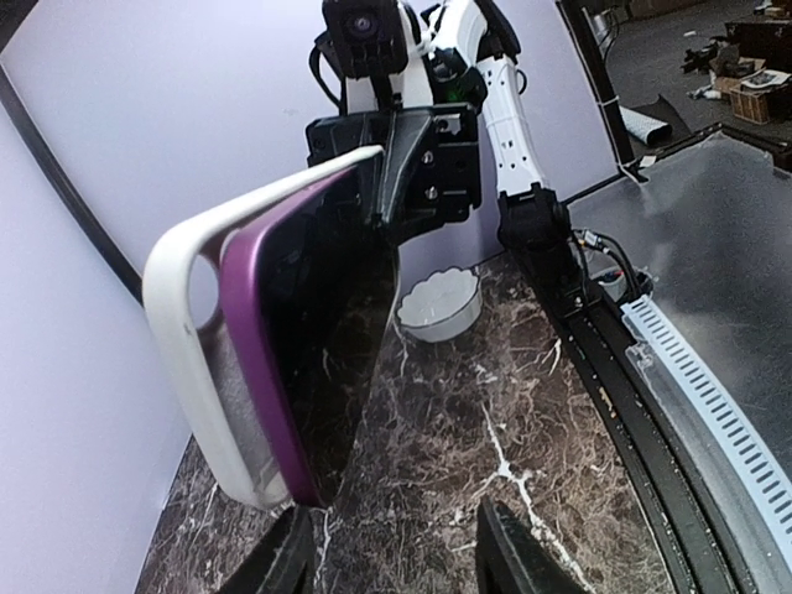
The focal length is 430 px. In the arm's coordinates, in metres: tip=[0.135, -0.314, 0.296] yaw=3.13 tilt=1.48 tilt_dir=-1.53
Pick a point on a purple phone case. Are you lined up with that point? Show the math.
Purple phone case: at (240, 306)
Spot straight below the gripper: (396, 522)
Error right in the picture ≈ 0.004 m
Error up in the picture ≈ 0.007 m
Picture right, in the arm's axes = (cos(yaw), sin(yaw)) = (cos(3.13), sin(3.13)) = (-1.000, 0.012)
Picture up, in the arm's axes = (-sin(yaw), cos(yaw)) = (-0.012, -1.000)
Move = error right × picture right + error up × picture up = 0.004 × (-1.000, 0.012) + 0.007 × (-0.012, -1.000) = (-0.004, -0.007) m
Target = tip + move = (0.135, -0.314) + (-0.004, -0.007) = (0.131, -0.321) m
Distance to move = √((-0.004)² + (-0.007)²) = 0.008 m
Lined up (within 0.02 m)? 0.008 < 0.02, so yes
